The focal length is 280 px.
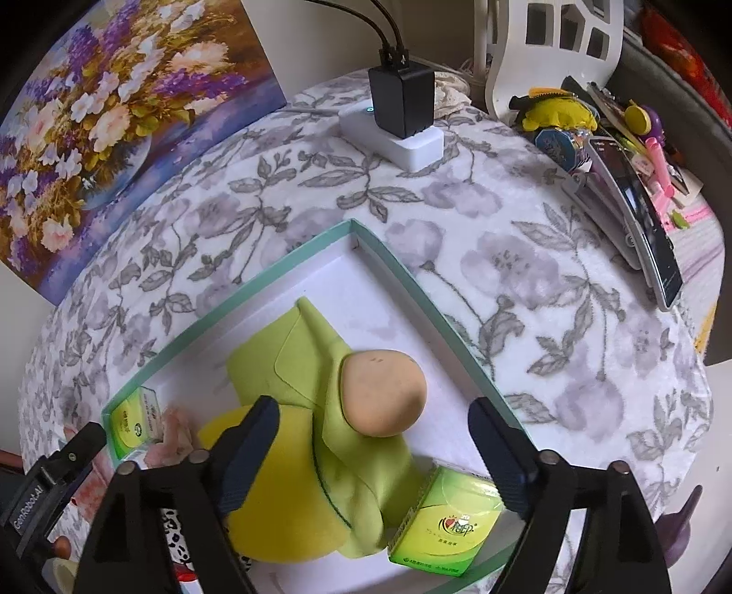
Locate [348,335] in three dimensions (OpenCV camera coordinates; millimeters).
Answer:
(-15, 9, 184)

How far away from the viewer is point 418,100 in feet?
0.575

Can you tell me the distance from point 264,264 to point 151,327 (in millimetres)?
141

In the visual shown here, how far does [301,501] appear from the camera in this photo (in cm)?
12.3

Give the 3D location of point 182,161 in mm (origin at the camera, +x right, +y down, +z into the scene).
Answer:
(-285, -243, 304)

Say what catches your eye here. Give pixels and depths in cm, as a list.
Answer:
- green plush toy [320, 457]: 14.9 cm

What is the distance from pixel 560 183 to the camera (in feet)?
0.685

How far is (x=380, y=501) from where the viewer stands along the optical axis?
13.7 cm

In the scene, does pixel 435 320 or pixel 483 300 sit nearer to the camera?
pixel 435 320

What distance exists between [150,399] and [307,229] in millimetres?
203

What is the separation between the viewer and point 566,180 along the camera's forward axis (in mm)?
210

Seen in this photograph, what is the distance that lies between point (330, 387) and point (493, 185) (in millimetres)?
217

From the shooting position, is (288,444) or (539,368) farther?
(539,368)

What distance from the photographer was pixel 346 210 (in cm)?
22.5

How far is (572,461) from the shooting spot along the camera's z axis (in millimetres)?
134

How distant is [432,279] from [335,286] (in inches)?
2.70

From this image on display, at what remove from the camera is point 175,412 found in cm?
15.6

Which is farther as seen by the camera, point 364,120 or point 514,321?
point 364,120
